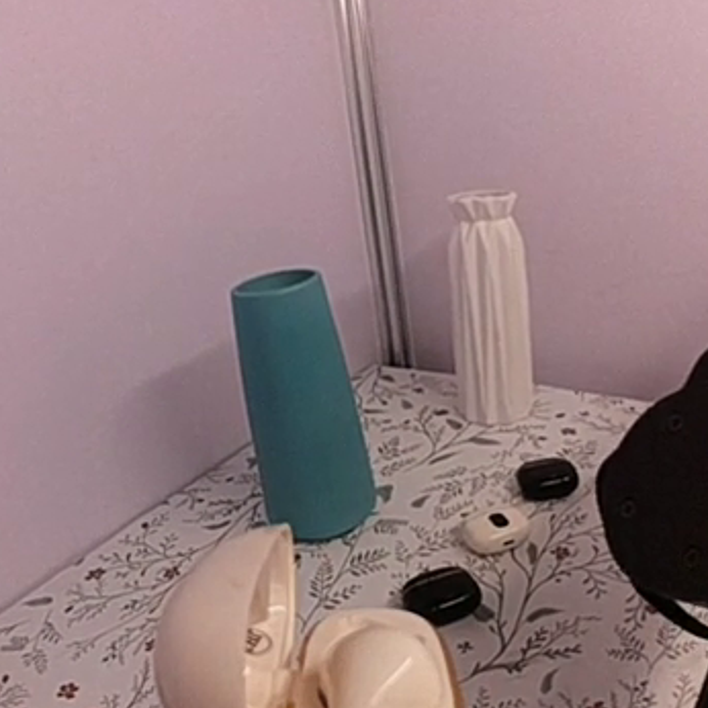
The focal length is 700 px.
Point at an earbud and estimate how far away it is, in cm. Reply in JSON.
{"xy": [381, 680], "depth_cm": 7.8}
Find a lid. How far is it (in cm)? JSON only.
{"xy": [222, 655], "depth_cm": 7.5}
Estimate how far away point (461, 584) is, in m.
0.478
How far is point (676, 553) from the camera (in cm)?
16.7
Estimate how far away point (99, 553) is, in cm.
60.5
